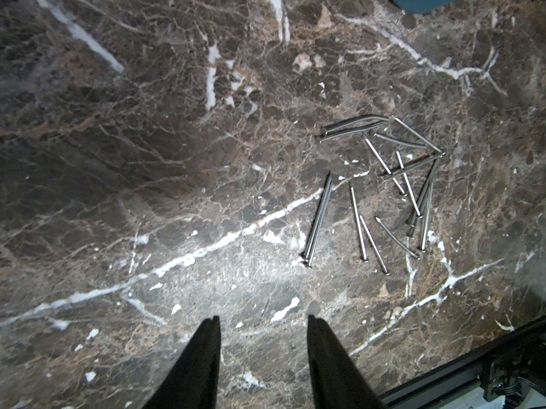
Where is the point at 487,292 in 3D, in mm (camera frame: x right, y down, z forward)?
(286, 110, 320)

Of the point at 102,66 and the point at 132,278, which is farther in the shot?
the point at 132,278

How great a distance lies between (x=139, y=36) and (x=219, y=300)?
0.591 feet

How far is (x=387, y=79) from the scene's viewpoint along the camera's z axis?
20.4 centimetres

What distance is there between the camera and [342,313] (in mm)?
234

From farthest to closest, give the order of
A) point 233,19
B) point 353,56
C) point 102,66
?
point 353,56, point 233,19, point 102,66

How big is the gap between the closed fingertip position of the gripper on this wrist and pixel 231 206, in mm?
96

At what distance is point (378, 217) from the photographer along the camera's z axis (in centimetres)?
22.9

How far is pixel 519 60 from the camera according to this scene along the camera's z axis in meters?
0.261

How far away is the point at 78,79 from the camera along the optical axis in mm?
128

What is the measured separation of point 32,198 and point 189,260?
9.9 cm

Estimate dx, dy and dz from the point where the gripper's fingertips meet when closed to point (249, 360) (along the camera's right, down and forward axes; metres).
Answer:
(-0.018, 0.080, 0.109)

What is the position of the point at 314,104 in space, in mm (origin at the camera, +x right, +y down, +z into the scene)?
(33, -75, 184)

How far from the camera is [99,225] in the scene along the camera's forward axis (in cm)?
14.6

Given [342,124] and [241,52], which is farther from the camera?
[342,124]

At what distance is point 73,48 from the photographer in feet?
0.411

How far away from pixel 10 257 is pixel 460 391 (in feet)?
1.683

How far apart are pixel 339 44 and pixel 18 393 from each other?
323 millimetres

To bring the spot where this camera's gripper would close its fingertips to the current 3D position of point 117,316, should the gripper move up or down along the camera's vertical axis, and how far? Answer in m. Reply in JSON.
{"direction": "down", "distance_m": 0.026}

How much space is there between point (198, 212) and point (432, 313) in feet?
0.976

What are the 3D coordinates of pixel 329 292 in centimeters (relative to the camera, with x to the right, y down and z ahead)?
(5.3, 7.9, 22.4)

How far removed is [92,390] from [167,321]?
65 mm

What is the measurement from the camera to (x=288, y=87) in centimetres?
17.4

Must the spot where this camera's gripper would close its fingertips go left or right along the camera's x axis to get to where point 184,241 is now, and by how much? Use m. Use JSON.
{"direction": "left", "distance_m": 0.062}

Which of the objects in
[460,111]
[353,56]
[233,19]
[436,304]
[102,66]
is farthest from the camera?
[436,304]

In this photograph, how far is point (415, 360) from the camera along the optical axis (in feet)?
0.953

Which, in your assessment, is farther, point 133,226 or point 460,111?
point 460,111
